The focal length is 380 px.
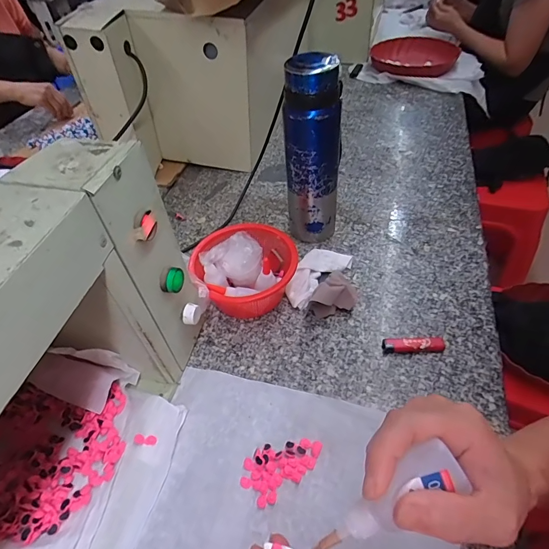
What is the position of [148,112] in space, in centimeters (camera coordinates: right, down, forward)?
(-25.2, -32.4, 75.5)

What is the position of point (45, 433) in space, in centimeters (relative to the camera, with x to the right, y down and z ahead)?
(-26.1, 18.1, 43.1)

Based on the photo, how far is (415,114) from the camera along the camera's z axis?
915 millimetres

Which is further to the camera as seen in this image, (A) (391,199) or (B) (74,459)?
(A) (391,199)

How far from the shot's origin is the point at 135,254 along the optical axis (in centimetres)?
35.2

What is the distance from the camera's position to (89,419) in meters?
0.430

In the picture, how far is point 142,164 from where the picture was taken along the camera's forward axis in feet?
1.128

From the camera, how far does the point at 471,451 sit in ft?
0.655

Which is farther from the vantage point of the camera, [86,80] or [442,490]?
[86,80]

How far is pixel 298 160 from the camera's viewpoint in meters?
0.533

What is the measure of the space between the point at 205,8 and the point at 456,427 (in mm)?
677

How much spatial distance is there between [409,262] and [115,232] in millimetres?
442

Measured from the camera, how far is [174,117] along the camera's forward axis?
75.6 cm

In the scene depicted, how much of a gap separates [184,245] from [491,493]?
57.0cm

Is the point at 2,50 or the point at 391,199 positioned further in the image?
the point at 2,50

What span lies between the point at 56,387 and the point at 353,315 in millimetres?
384

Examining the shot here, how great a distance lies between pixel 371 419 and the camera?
1.433 feet

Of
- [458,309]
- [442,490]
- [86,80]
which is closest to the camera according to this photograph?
[442,490]

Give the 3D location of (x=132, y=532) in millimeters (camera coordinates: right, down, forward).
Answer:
(-142, 256, 376)

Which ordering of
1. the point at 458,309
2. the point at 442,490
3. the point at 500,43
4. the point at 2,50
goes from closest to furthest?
the point at 442,490 < the point at 458,309 < the point at 500,43 < the point at 2,50

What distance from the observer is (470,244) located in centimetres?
61.0

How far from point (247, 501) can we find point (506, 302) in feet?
2.182

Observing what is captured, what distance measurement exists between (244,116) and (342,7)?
0.579m
